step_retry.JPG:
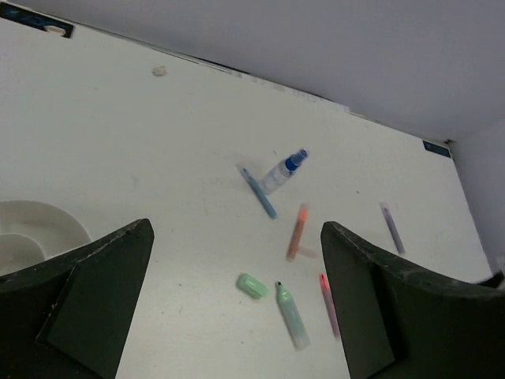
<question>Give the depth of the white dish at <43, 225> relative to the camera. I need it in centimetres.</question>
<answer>Approximately 33.9 cm.</answer>
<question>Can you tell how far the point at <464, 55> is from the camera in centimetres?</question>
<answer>Approximately 64.7 cm.</answer>
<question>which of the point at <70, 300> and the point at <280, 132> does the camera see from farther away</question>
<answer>The point at <280, 132>.</answer>
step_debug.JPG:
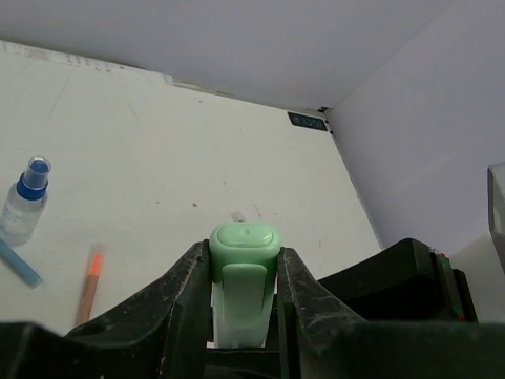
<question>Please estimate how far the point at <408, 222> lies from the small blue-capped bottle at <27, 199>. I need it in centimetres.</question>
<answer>Approximately 68.0 cm.</answer>
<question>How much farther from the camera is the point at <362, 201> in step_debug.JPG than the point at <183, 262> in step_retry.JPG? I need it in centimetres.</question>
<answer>42.4 cm.</answer>
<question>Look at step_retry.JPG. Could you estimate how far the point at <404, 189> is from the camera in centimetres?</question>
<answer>Approximately 73.8 cm.</answer>
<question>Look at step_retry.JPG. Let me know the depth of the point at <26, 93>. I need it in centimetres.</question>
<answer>Approximately 46.0 cm.</answer>
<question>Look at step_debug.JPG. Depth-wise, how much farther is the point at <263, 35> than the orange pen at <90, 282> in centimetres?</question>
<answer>Approximately 25.9 cm.</answer>
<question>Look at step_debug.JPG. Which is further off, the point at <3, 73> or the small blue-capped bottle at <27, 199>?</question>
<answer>The point at <3, 73>.</answer>
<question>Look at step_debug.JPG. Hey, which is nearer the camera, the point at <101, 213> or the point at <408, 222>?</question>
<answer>The point at <101, 213>.</answer>
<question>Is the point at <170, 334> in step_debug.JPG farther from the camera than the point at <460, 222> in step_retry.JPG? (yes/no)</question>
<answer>No.</answer>
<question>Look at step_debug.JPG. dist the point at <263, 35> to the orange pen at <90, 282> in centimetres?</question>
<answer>Approximately 47.7 cm.</answer>
